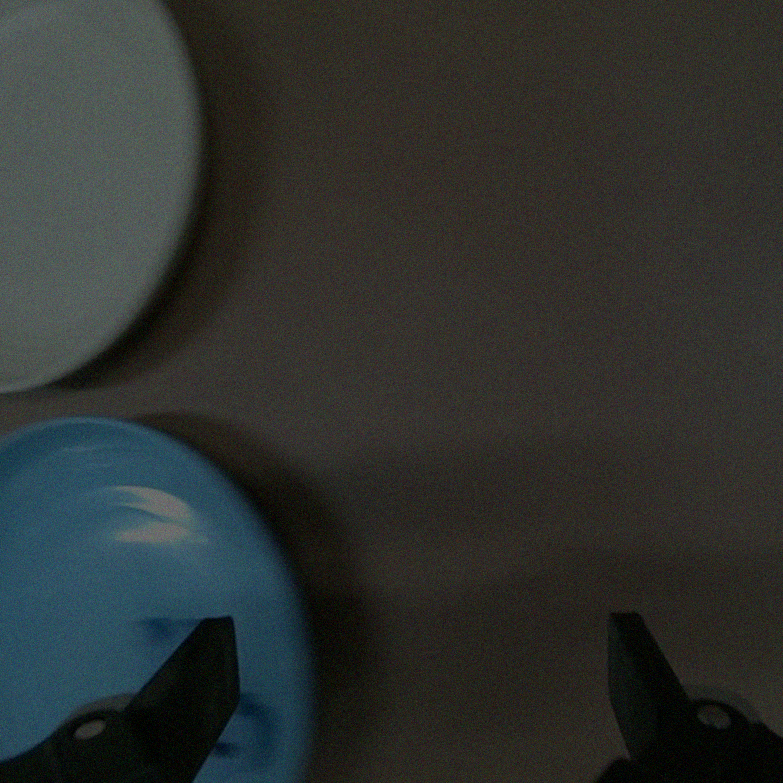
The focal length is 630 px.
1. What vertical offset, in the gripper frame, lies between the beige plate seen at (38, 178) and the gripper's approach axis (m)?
Up 0.147 m
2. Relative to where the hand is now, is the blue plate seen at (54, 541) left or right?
Left
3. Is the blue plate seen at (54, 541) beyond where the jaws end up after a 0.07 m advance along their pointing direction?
Yes
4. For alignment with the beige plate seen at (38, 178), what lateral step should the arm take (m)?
Left 0.195 m
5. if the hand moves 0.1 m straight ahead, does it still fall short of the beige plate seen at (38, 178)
Yes
